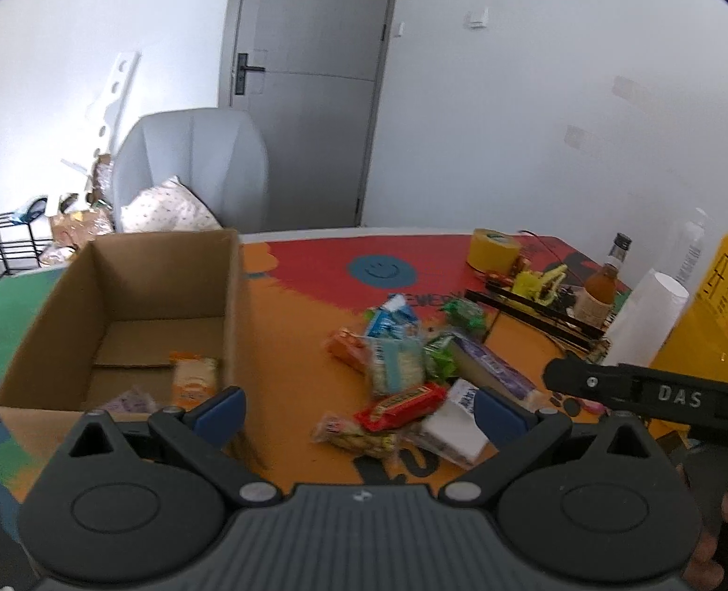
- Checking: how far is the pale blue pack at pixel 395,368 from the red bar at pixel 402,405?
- Around 40 mm, point to point.
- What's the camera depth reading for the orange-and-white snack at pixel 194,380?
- Roughly 227 mm.
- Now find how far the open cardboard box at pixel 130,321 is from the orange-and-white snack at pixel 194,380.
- Roughly 150 mm in a straight line.
